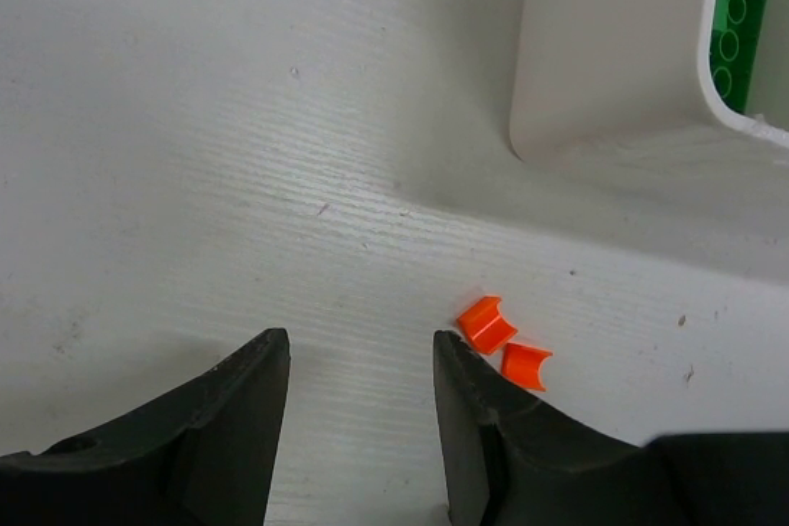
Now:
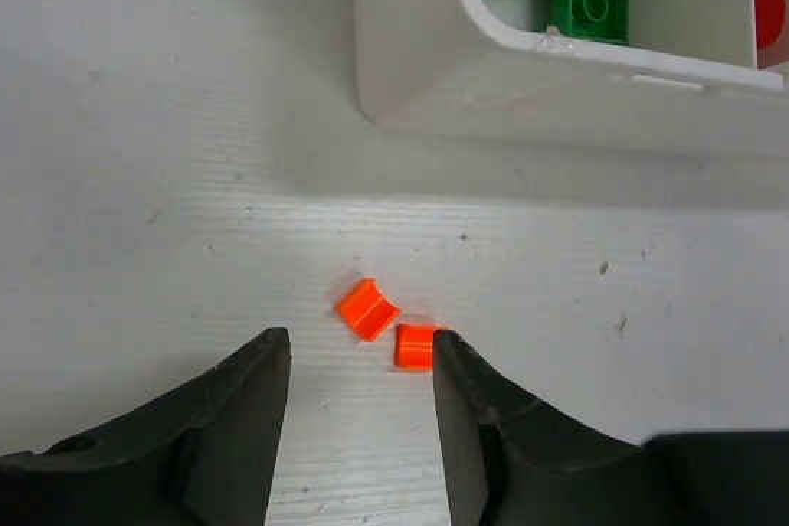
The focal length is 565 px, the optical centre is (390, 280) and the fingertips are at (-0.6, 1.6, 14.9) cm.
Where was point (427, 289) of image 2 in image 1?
[536, 315]
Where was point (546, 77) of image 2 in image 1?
[725, 152]
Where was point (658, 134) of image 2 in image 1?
[760, 211]
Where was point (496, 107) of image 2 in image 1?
[648, 165]
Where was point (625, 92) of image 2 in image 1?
[776, 175]
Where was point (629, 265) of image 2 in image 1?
[703, 322]
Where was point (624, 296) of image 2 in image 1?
[694, 349]
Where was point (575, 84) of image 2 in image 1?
[743, 161]
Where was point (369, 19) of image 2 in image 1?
[540, 64]
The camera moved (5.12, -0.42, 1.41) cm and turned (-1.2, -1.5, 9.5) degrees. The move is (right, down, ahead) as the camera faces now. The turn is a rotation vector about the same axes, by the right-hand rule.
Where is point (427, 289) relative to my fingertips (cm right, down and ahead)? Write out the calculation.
In image 1: (536, 315)
Lens distortion: small
Corrected for the turn = (536, 315) rotated by (1.2, 1.5, -9.5) degrees = (555, 277)
Shift in x = 555 - 427 = 128 px
Pixels from centre = 555 - 390 = 165 px
Depth = (focal length * move right - pixels from centre * move ahead) / shift = (565 * 5.12 - 165 * 1.41) / 128 = (2892.8 - 232.65) / 128 = 2660.15 / 128 = 20.8 cm
Right of the camera = (x - centre x) * depth / focal length = (427 - 390) * 20.8 / 565 = 1.4 cm
Down from the camera = (y - centre y) * depth / focal length = (289 - 280) * 20.8 / 565 = 0.3 cm
Offset = (right, down, depth) - fingertips = (1.4, 0.3, 20.8) - (-0.6, 1.6, 14.9) = (2.0, -1.3, 5.9) cm
If I closed now, would that point be between the fingertips? no
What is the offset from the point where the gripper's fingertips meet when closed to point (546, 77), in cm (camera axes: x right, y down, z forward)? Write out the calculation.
In image 1: (725, 152)
Lens distortion: small
Corrected for the turn = (725, 152) rotated by (1.2, 1.5, -9.5) degrees = (720, 81)
Shift in x = 720 - 546 = 174 px
Pixels from centre = 720 - 390 = 330 px
Depth = (focal length * move right - pixels from centre * move ahead) / shift = (565 * 5.12 - 330 * 1.41) / 174 = (2892.8 - 465.3) / 174 = 2427.5 / 174 = 14.0 cm
Right of the camera = (x - centre x) * depth / focal length = (546 - 390) * 14.0 / 565 = 3.9 cm
Down from the camera = (y - centre y) * depth / focal length = (77 - 280) * 14.0 / 565 = -5.0 cm
Offset = (right, down, depth) - fingertips = (3.9, -5.0, 14.0) - (-0.6, 1.6, 14.9) = (4.5, -6.6, -0.9) cm
If I closed now, would that point be between the fingertips? no
